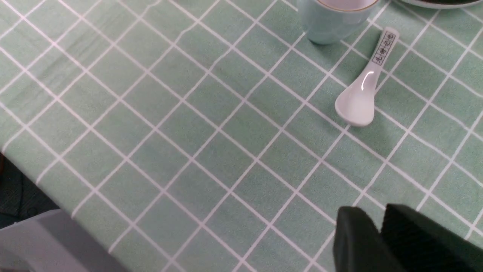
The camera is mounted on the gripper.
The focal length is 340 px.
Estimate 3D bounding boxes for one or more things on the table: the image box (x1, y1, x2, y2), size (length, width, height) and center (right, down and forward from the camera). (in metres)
white ceramic spoon: [335, 28, 399, 127]; [0.122, 0.035, 0.028]; [0.123, -0.061, 0.336] m

